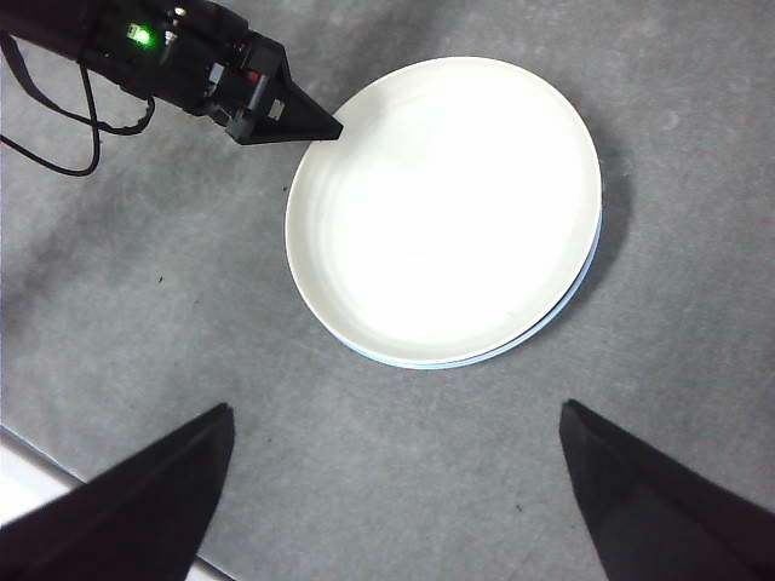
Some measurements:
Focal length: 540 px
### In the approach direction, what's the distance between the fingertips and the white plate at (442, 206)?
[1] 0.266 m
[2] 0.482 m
1

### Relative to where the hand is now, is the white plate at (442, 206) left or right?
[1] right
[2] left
1

